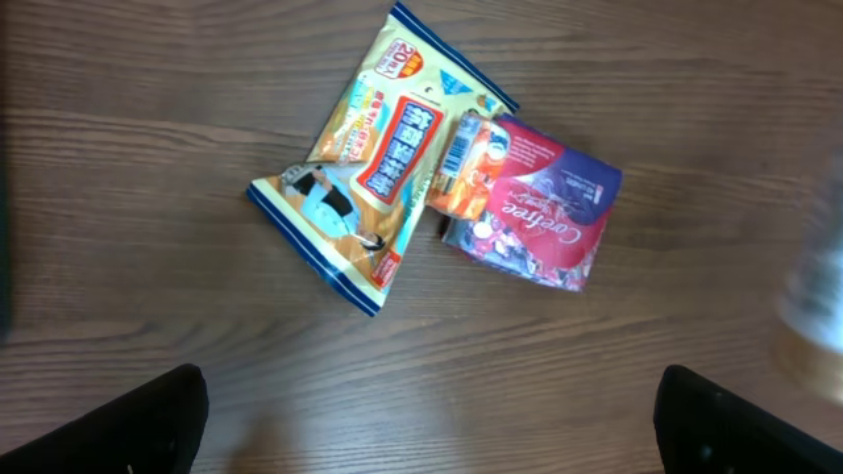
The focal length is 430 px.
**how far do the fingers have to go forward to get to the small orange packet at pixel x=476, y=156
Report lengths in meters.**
roughly 0.234 m

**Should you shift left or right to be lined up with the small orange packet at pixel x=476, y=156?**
right

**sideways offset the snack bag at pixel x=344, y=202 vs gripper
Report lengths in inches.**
left by 2.4 in

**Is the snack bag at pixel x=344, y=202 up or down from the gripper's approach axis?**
down

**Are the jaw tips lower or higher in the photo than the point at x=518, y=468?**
higher

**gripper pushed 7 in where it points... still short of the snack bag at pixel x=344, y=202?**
yes

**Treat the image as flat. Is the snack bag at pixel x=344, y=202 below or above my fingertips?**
above

